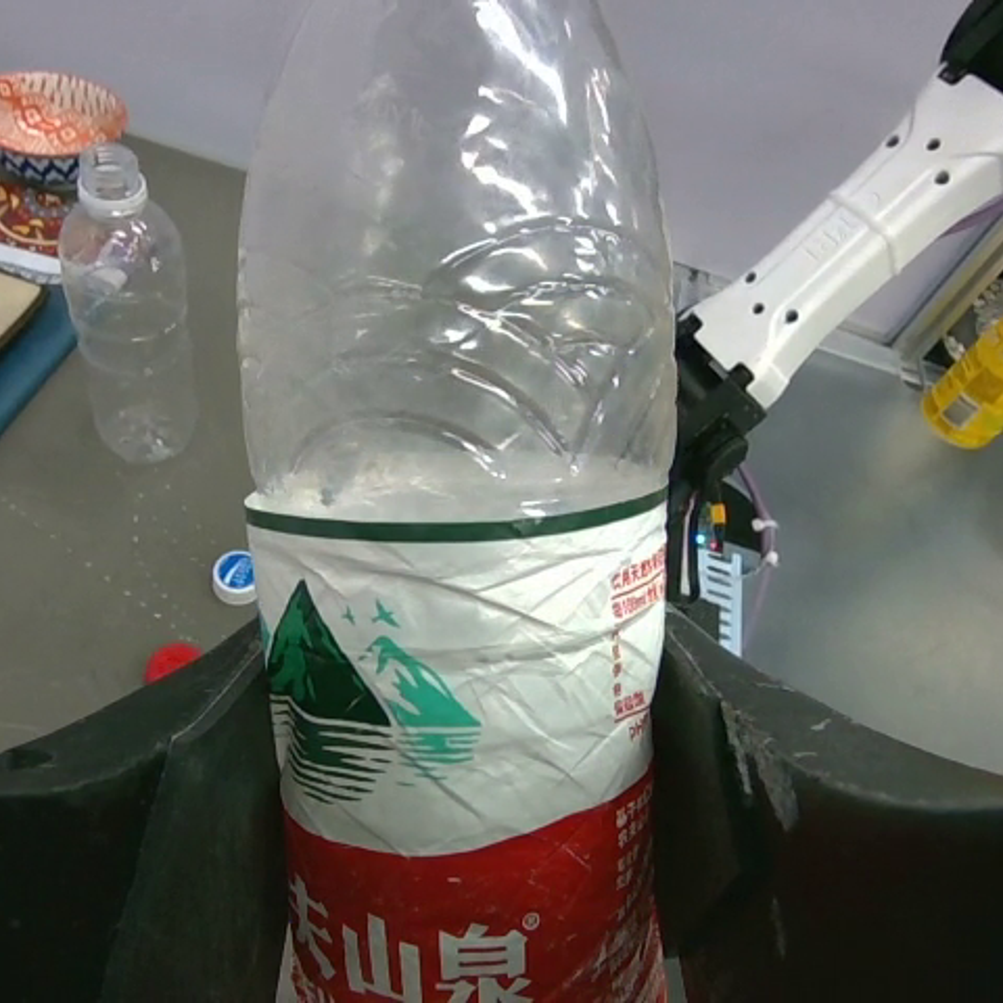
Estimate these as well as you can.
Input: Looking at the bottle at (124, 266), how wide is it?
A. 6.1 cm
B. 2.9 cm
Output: A
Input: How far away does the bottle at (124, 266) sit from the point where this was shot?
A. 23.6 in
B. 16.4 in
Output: B
